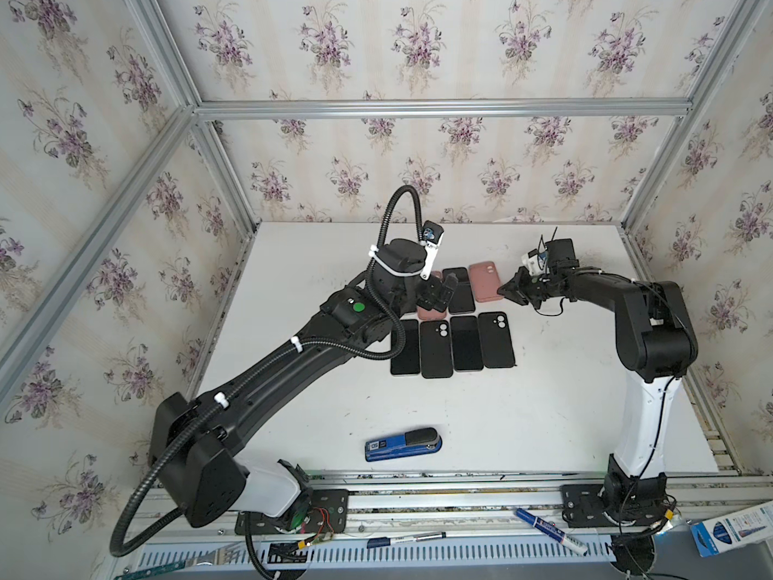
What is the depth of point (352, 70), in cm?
96.2
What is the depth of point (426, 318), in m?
1.021
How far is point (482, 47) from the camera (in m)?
0.930
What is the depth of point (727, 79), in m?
0.907
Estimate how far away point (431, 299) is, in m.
0.686
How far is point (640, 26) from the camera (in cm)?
88.5
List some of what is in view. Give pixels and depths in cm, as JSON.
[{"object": "blue black stapler", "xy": [415, 440], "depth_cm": 78.3}, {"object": "aluminium rail base", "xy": [398, 498], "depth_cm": 76.2}]
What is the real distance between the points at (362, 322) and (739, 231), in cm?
86.2
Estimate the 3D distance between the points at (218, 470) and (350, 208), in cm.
92.6
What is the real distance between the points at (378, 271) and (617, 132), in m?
0.856
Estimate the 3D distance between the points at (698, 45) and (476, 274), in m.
0.736
